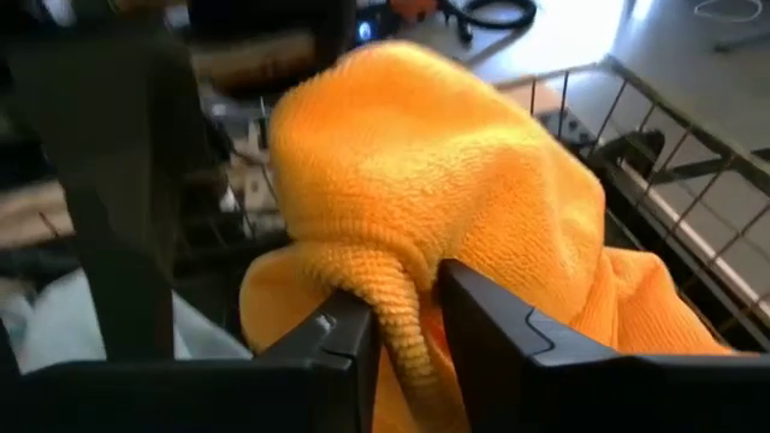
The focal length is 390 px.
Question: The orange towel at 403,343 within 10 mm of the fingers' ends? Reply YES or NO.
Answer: NO.

